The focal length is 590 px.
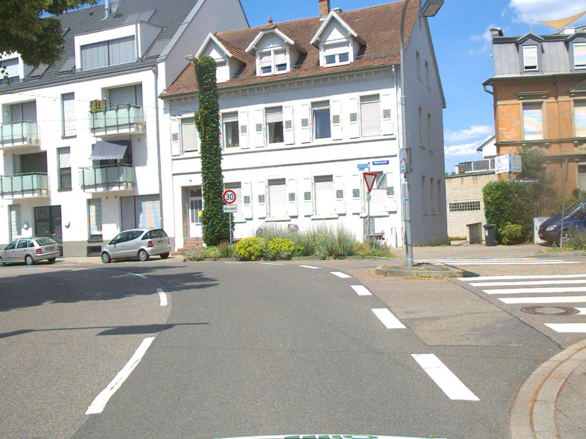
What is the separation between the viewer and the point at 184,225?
108ft

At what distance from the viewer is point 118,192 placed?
113ft

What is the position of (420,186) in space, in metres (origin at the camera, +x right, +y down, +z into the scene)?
(6.79, -1.66, 31.41)

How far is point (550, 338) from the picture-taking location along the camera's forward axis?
22.3ft

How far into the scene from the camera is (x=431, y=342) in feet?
22.3

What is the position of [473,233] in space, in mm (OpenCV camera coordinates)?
(14406, 1031, 46978)

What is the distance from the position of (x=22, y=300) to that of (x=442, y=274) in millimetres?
8993

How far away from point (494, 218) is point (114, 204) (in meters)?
21.1

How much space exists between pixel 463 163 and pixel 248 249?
133ft

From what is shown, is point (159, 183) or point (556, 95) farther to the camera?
point (159, 183)

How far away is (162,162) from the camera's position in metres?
33.2

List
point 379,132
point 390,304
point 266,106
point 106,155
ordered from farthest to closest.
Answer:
point 106,155, point 266,106, point 379,132, point 390,304

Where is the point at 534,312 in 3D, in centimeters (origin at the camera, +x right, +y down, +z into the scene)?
(339, 124, 824)

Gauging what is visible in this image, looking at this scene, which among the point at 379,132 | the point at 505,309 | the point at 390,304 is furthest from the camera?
the point at 379,132

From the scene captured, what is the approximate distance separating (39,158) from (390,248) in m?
25.1

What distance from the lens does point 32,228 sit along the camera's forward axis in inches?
1459

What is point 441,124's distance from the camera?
3822 cm

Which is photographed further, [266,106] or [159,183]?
[159,183]

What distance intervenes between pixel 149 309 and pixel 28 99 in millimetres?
31780

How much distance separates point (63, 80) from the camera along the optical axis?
3677 centimetres

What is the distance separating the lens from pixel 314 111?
30133mm

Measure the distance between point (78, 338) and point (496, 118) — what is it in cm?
2725

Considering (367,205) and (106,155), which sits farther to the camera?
(106,155)
